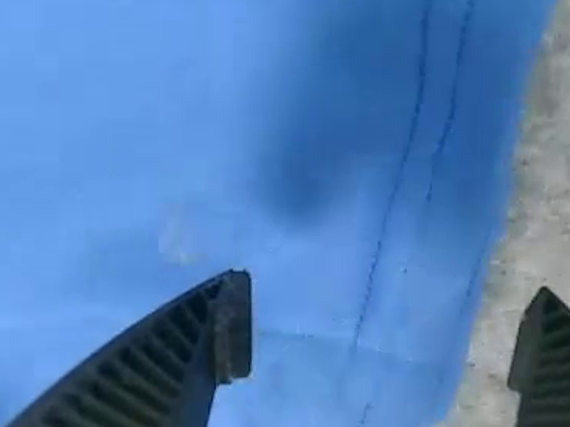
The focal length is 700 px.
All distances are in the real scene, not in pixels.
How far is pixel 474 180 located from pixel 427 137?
0.60 inches

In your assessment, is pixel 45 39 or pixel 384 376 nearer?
pixel 45 39

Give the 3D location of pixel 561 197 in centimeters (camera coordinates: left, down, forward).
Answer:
(-6.5, -0.4, 16.4)

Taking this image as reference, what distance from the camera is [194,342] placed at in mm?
113

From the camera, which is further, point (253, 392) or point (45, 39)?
point (253, 392)

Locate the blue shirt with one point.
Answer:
(98, 117)

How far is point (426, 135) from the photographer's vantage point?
14.8 cm

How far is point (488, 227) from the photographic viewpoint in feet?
0.54

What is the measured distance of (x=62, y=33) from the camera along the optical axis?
0.14 m

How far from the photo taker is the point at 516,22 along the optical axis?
142mm

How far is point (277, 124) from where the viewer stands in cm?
14.6

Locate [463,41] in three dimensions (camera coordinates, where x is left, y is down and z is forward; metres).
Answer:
(-0.036, -0.035, 0.140)

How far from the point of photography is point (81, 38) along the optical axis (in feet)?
0.45

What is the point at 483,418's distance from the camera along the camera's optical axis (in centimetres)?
19.5

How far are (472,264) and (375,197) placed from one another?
3.3cm

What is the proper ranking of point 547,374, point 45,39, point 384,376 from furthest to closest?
1. point 384,376
2. point 45,39
3. point 547,374

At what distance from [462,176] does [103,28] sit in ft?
0.27

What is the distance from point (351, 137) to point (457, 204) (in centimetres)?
2.9
